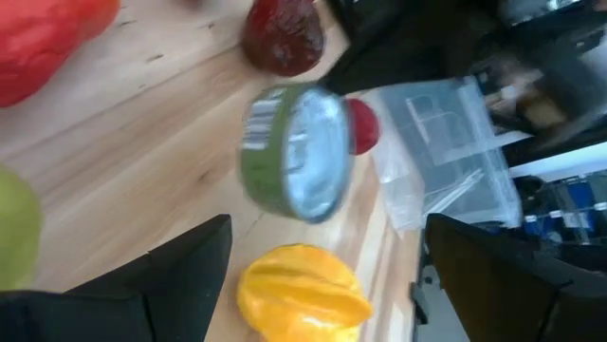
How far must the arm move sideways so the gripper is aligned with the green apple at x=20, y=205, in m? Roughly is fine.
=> 0.09 left
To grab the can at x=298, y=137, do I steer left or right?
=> left
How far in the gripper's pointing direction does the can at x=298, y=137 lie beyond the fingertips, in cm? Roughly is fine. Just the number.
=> 6
